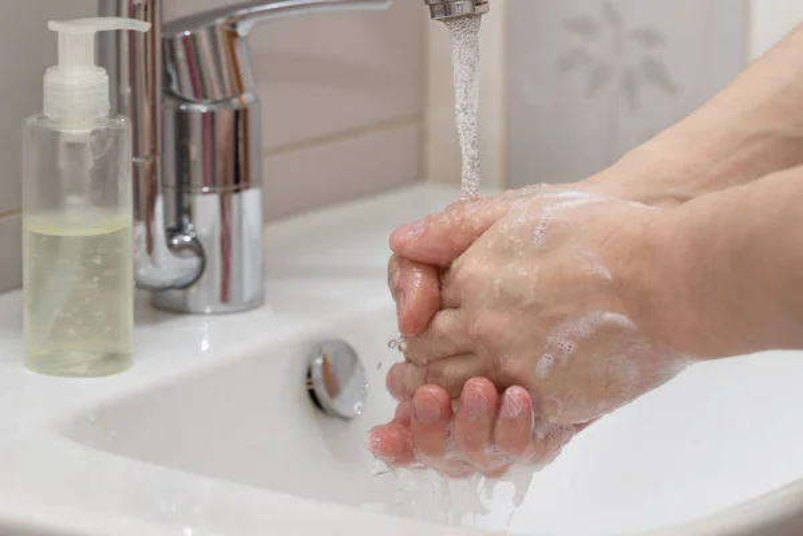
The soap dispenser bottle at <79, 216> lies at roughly 37.2 inches from the camera.
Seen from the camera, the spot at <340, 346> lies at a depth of 41.4 inches.
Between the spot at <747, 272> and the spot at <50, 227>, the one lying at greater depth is the spot at <50, 227>.
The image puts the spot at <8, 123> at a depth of 41.1 inches.
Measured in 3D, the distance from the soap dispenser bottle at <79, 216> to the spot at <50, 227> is 0.5 inches.
